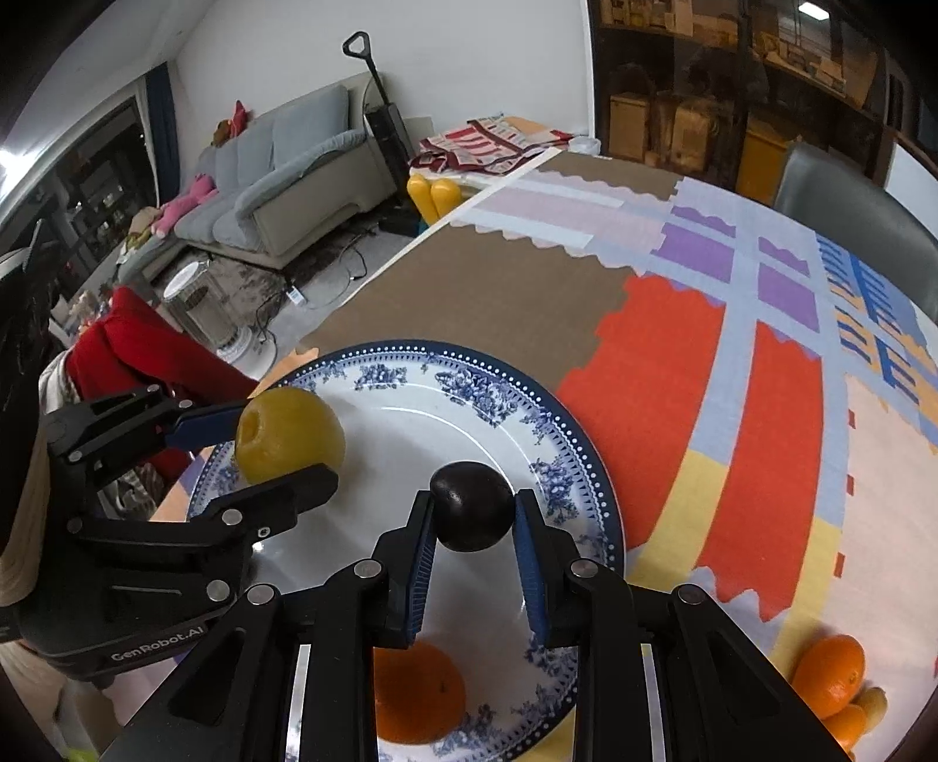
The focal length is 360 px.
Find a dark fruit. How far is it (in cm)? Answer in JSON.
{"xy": [473, 501], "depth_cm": 10.5}
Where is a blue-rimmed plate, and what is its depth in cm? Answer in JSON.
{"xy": [415, 405], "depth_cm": 17.9}
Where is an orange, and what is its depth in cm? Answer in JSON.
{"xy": [418, 683], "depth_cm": 8.8}
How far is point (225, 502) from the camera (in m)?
0.10
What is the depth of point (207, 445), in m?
0.13
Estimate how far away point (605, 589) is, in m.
0.07
